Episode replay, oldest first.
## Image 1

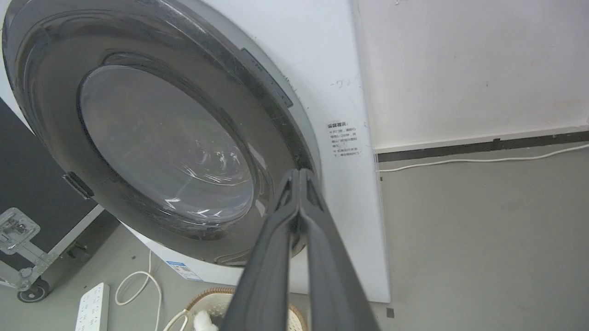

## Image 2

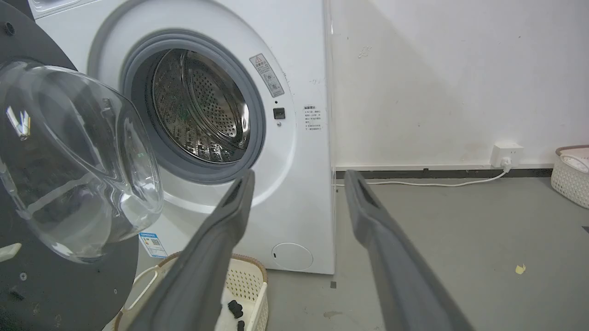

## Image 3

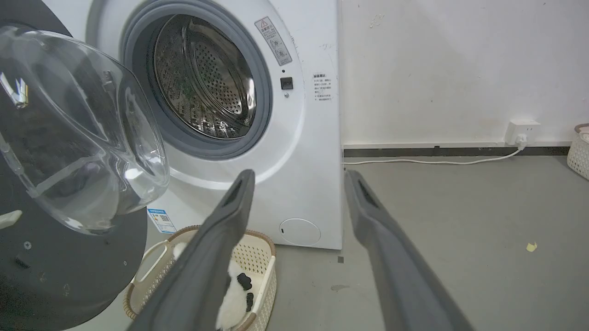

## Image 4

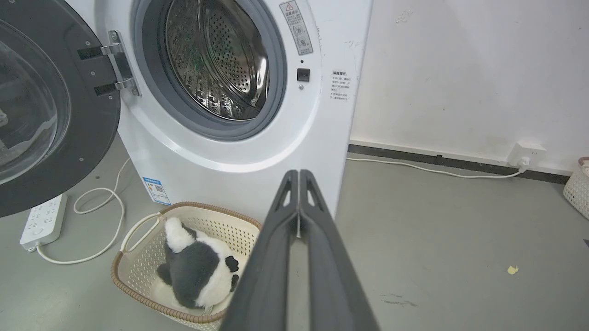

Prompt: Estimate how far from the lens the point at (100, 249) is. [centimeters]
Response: 64.8 cm

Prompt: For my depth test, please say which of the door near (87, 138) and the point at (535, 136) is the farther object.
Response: the point at (535, 136)

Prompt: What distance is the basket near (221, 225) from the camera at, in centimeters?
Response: 60.3 cm

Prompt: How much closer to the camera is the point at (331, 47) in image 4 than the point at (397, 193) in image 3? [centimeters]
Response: 48.4 cm

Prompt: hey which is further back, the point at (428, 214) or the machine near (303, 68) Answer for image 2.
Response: the point at (428, 214)

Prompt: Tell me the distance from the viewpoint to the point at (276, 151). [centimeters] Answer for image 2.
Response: 48.8 cm

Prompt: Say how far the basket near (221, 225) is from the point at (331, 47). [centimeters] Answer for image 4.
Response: 49.9 cm

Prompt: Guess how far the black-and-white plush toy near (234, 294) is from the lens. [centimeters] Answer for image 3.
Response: 47.7 cm

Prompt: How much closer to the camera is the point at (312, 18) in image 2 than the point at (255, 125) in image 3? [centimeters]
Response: 13.5 cm

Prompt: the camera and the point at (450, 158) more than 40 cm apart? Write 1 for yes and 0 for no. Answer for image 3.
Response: 1

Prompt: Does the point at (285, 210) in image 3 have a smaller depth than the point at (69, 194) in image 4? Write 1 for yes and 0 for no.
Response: 1

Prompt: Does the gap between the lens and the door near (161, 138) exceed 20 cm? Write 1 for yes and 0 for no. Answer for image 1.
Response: 1

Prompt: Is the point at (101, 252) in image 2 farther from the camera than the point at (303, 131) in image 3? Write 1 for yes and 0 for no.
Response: 0

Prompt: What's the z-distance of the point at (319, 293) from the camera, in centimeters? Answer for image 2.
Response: 61.1 cm

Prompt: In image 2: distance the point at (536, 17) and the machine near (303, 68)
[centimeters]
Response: 88.1 cm

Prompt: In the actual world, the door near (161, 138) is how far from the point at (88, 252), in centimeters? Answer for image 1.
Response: 110.1 cm

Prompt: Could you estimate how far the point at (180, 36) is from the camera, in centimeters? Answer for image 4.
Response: 55.2 cm

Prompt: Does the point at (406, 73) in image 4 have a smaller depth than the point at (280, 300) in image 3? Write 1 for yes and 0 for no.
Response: 0

